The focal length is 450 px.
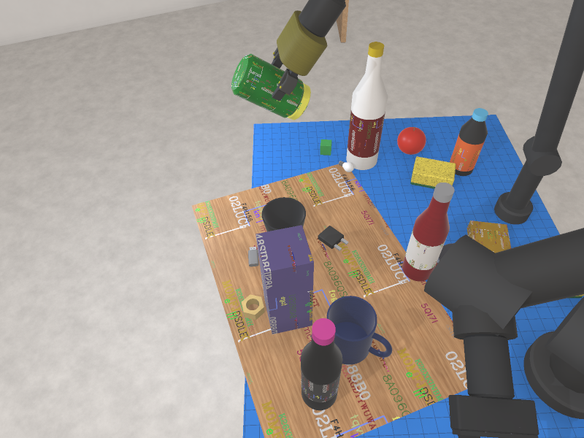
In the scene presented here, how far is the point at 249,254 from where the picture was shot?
91.8 cm

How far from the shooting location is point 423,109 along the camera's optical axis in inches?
88.22

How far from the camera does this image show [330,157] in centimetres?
111.7

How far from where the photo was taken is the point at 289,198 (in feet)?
2.986

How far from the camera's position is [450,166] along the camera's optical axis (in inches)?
40.57

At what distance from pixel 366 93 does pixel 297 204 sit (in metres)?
0.276

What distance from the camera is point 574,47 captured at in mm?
674

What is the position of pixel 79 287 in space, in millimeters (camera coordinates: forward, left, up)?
(1609, 768, -246)

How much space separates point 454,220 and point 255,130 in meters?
0.555

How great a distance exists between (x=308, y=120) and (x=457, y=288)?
5.583ft

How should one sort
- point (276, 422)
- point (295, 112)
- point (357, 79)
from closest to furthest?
1. point (276, 422)
2. point (295, 112)
3. point (357, 79)

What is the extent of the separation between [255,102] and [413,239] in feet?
1.230

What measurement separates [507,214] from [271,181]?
0.529m

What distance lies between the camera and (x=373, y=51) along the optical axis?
0.875m

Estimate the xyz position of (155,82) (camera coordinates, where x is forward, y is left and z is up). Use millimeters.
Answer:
(2449, 748, 752)

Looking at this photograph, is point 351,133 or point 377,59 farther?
point 351,133

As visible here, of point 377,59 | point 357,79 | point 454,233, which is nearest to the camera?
point 377,59

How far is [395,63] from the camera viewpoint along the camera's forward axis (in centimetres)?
251.5

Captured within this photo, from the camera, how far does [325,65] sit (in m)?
2.521

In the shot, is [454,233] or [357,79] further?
[357,79]

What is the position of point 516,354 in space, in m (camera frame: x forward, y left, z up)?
(0.779, -0.392, -0.237)

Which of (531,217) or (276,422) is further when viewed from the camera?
(531,217)

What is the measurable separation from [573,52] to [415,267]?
16.96 inches
